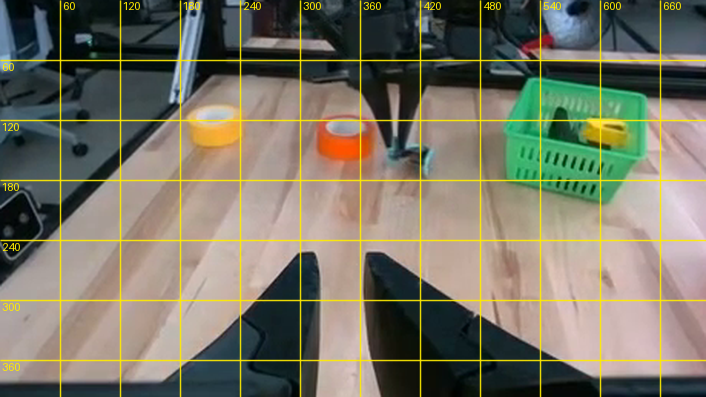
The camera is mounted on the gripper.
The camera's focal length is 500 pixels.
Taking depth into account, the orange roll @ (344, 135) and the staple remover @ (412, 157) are 72 mm apart.
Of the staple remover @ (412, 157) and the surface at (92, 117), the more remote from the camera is the surface at (92, 117).
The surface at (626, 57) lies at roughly 798 mm from the camera.
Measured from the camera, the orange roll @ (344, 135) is 515 mm away.
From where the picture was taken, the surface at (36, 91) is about 2808 mm away.
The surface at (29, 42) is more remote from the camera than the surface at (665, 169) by 1396 mm.
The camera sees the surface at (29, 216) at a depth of 377 mm.
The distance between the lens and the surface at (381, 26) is 413 mm.
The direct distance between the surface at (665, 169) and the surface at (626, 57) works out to 349 mm.
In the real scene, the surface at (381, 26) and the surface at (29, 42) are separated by 2095 mm, point to point.
